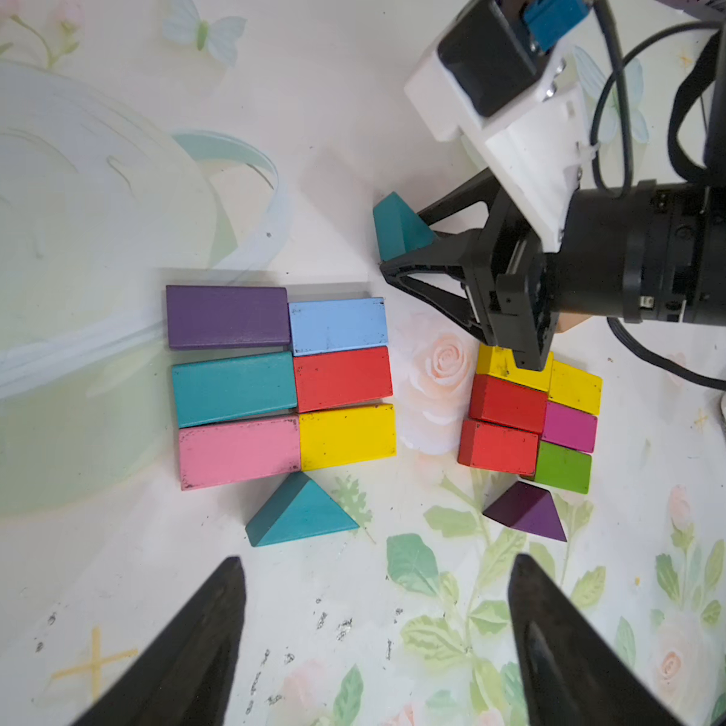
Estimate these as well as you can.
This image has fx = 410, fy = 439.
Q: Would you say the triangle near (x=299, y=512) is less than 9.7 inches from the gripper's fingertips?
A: Yes.
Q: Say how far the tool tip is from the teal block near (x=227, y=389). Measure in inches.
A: 5.6 inches.
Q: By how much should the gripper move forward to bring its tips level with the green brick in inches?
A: 7.1 inches.
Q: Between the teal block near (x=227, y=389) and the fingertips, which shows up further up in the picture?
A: The teal block near (x=227, y=389).
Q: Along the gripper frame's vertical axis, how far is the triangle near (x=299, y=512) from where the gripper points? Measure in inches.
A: 3.0 inches down.
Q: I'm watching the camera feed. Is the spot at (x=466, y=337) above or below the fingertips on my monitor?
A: Above.
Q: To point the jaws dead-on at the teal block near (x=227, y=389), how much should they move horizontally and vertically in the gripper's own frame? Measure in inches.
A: 3.1 inches to the left, 0.9 inches down.
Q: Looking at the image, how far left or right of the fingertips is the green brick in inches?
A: 5.5 inches to the right.
